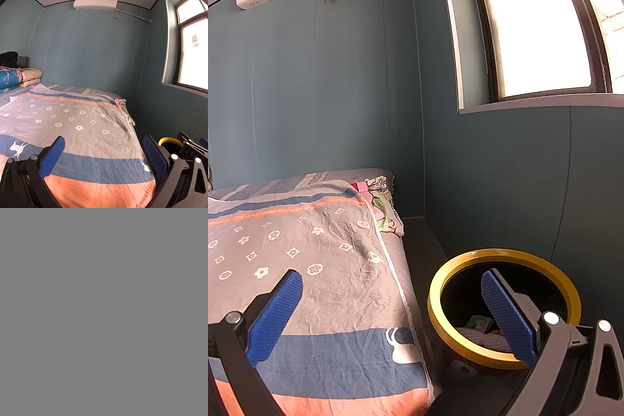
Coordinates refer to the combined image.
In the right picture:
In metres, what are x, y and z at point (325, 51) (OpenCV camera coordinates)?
(-0.705, -1.284, 1.384)

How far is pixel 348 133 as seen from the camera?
5.475ft

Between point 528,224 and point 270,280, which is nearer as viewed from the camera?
point 270,280

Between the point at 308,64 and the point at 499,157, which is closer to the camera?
the point at 499,157

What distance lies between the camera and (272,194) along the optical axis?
0.936 meters

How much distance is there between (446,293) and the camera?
0.384 metres

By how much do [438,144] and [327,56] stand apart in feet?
3.873

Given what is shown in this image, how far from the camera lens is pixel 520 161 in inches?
22.81

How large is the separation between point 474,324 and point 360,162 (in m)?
1.576

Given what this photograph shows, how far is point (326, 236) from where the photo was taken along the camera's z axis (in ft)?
2.092

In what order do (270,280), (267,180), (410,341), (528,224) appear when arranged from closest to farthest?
(410,341), (270,280), (528,224), (267,180)

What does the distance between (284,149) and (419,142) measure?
1145mm

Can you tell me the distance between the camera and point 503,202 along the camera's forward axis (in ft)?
2.301

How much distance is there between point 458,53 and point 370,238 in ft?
3.009

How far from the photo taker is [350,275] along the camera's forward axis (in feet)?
1.601

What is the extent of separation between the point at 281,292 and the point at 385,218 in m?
0.690

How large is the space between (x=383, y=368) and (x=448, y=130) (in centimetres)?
114.1

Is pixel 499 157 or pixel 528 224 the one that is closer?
pixel 528 224

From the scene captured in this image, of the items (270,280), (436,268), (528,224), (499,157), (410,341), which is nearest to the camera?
(410,341)

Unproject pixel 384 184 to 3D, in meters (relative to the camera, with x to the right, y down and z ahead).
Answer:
(-0.161, -0.122, 1.115)

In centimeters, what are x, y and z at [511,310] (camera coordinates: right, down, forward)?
(4.4, 4.6, 8.7)

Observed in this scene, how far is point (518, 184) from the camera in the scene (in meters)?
0.600

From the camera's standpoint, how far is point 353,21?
51.89 inches
